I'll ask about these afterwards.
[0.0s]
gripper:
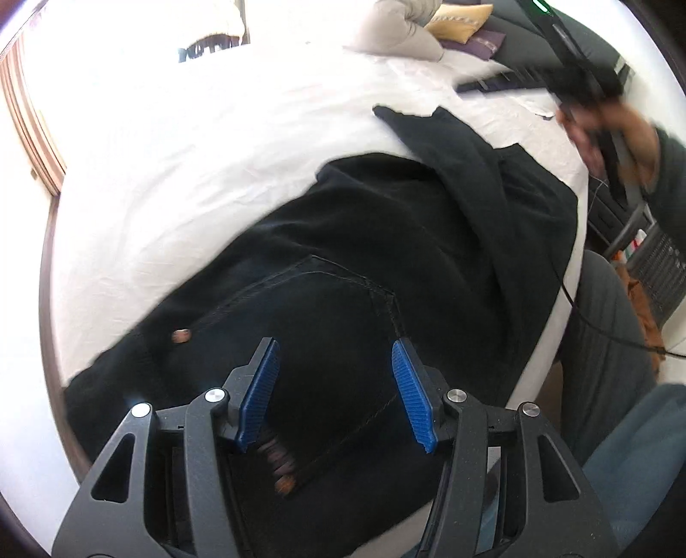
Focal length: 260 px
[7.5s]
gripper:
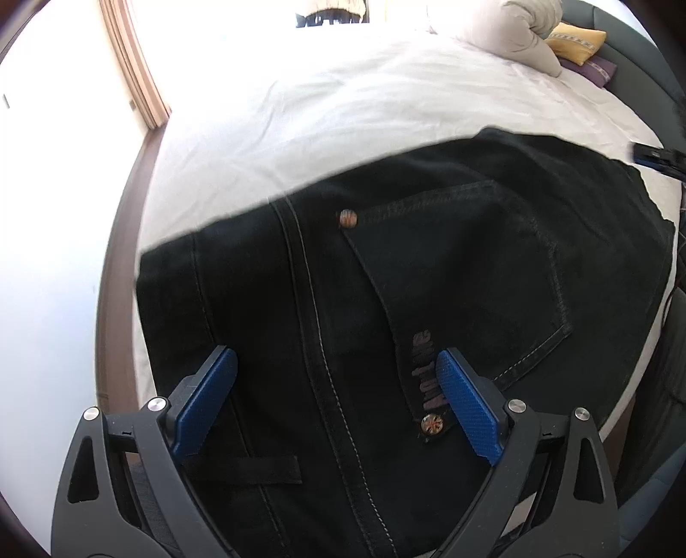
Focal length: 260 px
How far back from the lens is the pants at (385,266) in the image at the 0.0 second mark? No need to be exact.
22 centimetres.
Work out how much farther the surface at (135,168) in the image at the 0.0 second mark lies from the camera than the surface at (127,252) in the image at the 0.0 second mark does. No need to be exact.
9 centimetres.
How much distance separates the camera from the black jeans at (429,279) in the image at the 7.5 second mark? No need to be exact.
13 centimetres.
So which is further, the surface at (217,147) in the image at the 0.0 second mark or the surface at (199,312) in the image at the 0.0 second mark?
The surface at (217,147) in the image at the 0.0 second mark.
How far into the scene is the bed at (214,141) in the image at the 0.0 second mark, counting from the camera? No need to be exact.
34 centimetres.
